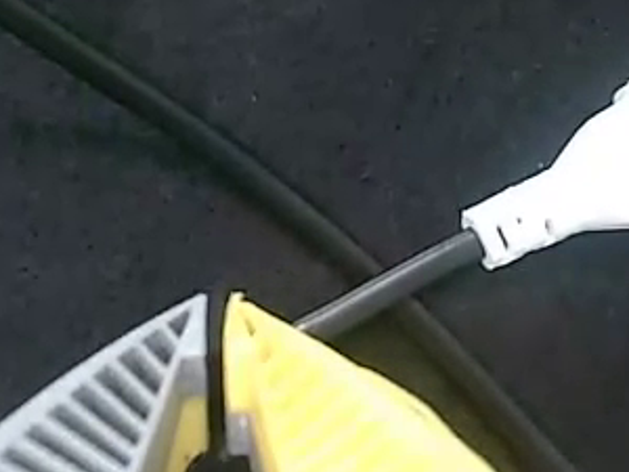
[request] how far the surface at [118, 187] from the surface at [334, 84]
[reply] About 3.7 cm.
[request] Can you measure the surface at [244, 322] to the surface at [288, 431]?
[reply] Somewhere around 2.3 cm.
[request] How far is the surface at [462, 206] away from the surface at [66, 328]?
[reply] My estimate is 6.3 cm.
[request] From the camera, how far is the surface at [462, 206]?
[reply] Looks like 15.1 cm.
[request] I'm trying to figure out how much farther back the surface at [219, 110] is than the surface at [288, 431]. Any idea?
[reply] Roughly 3.7 cm.
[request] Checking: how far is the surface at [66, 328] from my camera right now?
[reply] Approximately 13.8 cm.
